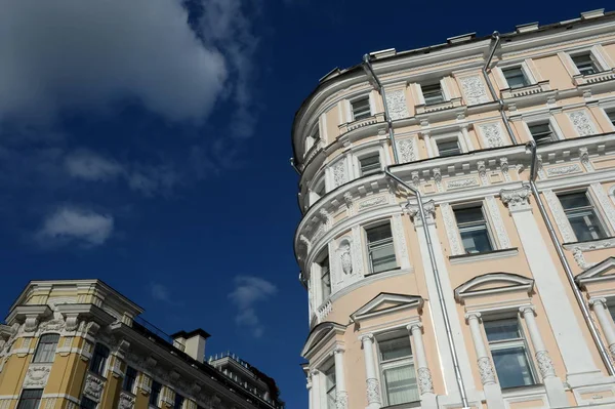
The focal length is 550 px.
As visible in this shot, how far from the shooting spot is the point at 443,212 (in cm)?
2148

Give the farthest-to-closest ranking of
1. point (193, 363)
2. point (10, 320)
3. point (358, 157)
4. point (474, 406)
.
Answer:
point (193, 363)
point (10, 320)
point (358, 157)
point (474, 406)

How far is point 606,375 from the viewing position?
1606cm

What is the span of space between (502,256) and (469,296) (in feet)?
7.52

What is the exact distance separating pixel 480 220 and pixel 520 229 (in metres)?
1.63

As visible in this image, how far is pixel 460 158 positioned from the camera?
2241 cm

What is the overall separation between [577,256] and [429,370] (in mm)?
6893

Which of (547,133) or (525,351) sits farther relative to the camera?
(547,133)

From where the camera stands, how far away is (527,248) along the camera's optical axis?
19688 millimetres

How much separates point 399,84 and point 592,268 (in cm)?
1316

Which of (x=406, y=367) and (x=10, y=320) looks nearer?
(x=406, y=367)

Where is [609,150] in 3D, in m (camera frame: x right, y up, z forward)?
(12.24, 2.20, 22.17)

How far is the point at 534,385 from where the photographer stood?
1628 cm

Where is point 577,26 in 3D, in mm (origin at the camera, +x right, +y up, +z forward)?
(13875, 9162, 28078)

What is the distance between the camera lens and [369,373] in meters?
17.9

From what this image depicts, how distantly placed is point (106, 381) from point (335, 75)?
24083mm

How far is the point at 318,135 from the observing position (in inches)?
1121

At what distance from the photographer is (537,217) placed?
67.9ft

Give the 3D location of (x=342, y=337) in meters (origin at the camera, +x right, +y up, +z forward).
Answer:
(1.27, -4.80, 19.67)

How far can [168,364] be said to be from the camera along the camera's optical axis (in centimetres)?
4069

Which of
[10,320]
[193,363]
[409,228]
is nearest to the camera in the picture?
[409,228]

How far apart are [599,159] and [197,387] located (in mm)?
33187

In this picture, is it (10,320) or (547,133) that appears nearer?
(547,133)
